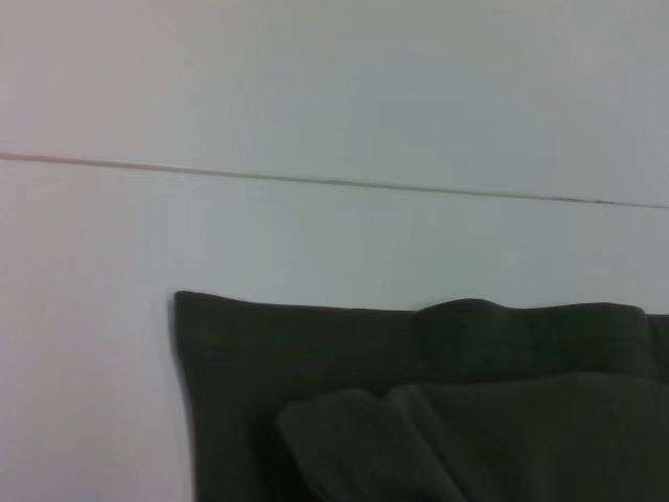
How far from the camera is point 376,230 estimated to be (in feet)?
1.026

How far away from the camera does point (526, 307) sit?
1.028 feet

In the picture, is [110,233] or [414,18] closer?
[110,233]

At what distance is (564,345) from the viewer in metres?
0.305

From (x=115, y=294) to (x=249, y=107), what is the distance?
5.38 inches

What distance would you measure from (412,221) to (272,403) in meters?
0.132

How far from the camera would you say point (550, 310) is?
0.317 metres

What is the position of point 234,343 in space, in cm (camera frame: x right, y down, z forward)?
(-3.6, 3.4, 24.6)

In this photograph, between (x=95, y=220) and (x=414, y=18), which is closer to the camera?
(x=95, y=220)

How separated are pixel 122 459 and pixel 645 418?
0.744 feet

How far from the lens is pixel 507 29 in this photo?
490 millimetres

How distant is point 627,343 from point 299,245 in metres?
0.171

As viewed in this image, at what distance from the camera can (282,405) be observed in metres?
0.236

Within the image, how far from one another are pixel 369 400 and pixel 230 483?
0.209 ft

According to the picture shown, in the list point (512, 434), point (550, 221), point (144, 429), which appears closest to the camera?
point (144, 429)

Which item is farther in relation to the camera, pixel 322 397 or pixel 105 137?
pixel 105 137

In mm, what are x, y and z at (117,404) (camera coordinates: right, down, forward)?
(-73, 52, 222)

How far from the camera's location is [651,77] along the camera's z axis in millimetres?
521

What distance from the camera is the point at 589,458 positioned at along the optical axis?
0.881 feet

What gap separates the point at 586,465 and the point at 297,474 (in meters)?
0.126

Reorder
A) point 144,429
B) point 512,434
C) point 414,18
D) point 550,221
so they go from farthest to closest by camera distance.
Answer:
point 414,18
point 550,221
point 512,434
point 144,429

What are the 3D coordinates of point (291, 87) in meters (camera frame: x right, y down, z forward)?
(-0.021, -0.095, 0.360)

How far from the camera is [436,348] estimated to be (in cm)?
27.9
